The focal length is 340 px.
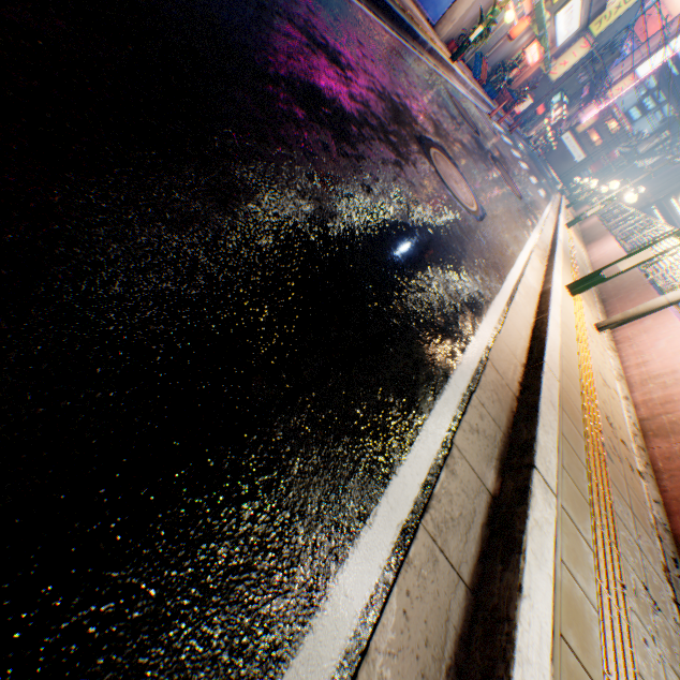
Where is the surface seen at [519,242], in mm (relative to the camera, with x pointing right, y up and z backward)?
(3203, 1733, -6126)

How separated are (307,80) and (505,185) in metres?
7.44

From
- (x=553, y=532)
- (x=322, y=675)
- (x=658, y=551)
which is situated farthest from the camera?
(x=658, y=551)

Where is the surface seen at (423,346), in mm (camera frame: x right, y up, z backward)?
(511, -42, -2111)

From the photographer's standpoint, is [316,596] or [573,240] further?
[573,240]

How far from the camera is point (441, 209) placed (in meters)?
3.73

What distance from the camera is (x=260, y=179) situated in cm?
175

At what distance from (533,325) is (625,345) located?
12.4 feet

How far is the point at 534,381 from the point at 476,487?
4.45 feet

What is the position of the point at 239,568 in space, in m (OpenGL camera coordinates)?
(-0.27, -0.61, -0.91)

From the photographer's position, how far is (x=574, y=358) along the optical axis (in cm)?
386

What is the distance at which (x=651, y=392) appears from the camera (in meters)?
4.83

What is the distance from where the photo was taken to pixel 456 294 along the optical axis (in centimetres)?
289

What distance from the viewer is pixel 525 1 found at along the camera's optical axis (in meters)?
14.8

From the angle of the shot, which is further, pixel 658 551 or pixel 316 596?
pixel 658 551

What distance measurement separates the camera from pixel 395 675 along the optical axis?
105cm

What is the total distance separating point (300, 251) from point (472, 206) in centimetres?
402

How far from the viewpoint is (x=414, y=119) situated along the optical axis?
484 cm

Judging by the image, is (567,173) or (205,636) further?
(567,173)

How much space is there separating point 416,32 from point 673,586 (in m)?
11.1

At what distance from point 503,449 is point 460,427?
17.2 inches

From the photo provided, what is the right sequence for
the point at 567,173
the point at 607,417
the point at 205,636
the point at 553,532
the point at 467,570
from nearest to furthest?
the point at 205,636
the point at 467,570
the point at 553,532
the point at 607,417
the point at 567,173

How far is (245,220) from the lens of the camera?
1.54 metres
